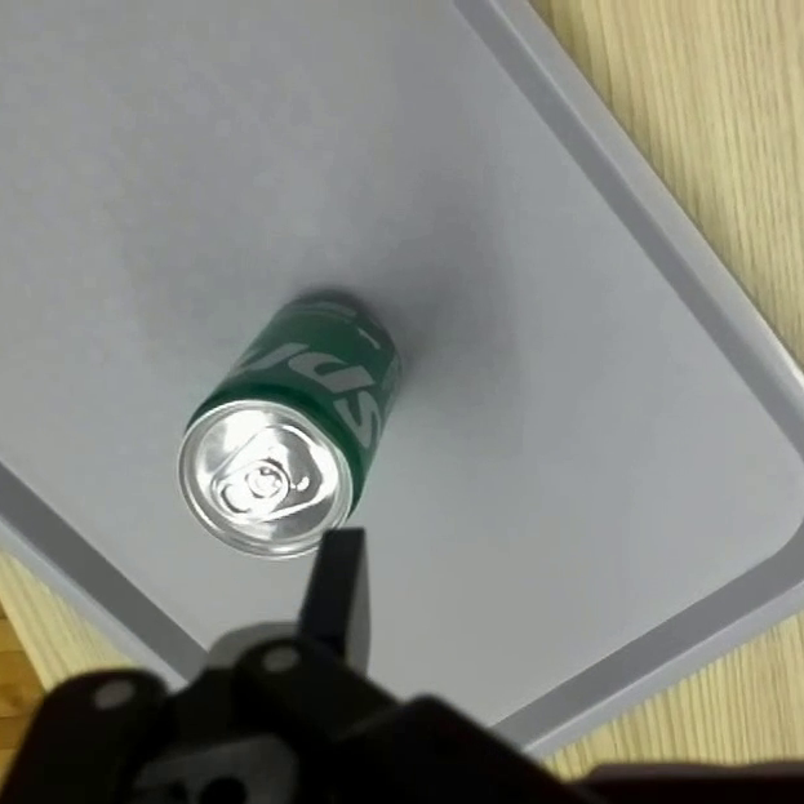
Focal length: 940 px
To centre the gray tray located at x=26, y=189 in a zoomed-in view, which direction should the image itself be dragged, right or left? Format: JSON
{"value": "right"}
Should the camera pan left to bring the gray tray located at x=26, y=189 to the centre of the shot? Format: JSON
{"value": "yes"}
